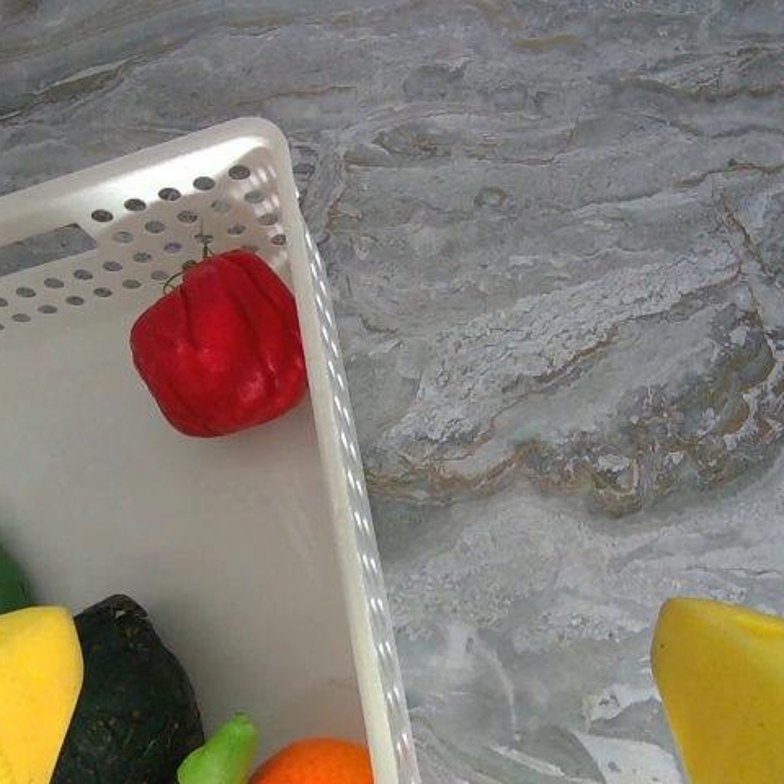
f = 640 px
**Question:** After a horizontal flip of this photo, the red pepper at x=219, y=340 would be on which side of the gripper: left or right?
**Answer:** Right.

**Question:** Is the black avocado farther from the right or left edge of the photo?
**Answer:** Right.

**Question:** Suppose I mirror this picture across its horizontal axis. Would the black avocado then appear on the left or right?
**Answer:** Left.

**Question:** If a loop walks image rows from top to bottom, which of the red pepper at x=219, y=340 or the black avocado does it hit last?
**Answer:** The black avocado.

